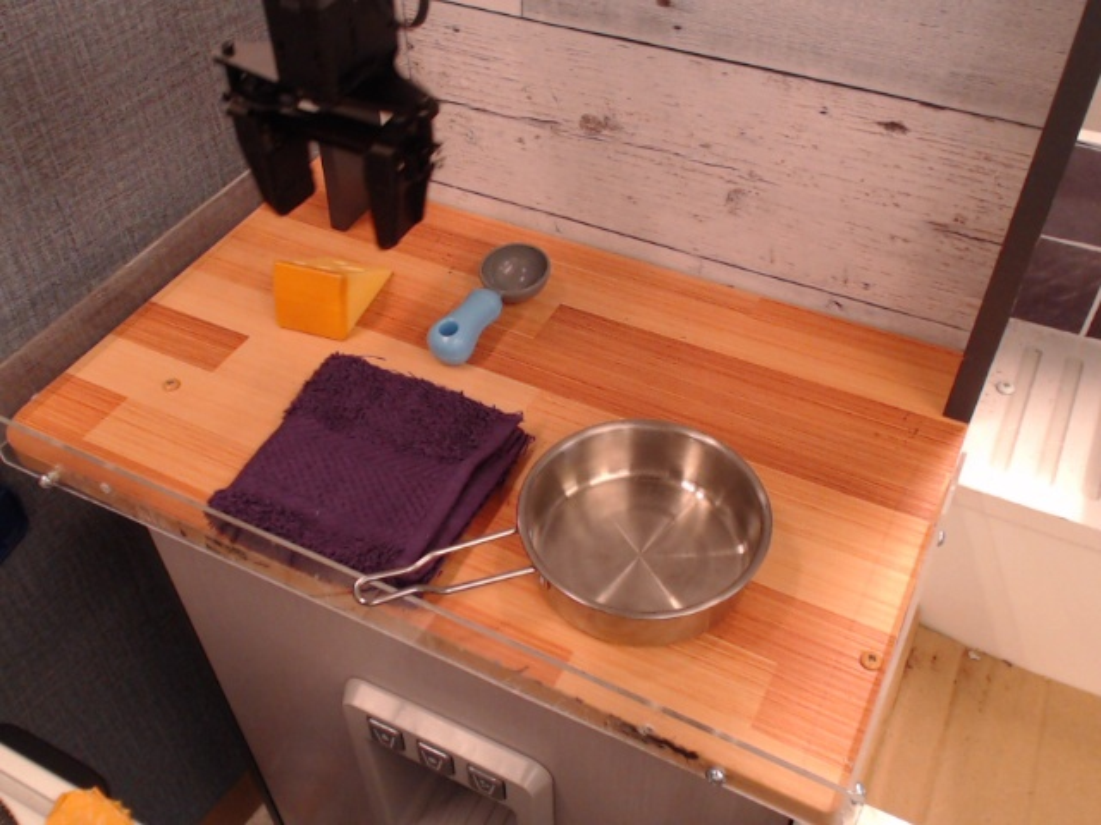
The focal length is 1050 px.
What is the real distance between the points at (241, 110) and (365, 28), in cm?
6.4
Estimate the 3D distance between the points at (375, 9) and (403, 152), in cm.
5.5
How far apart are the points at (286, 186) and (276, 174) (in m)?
0.010
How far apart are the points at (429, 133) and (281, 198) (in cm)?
8.9
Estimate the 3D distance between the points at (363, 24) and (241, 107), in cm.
6.3
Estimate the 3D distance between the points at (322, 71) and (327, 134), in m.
0.034
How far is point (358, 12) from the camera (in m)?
0.393
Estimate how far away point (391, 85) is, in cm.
40.3
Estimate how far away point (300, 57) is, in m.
0.391
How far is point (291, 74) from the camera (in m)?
0.399
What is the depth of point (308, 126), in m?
0.422
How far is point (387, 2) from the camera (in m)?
0.407
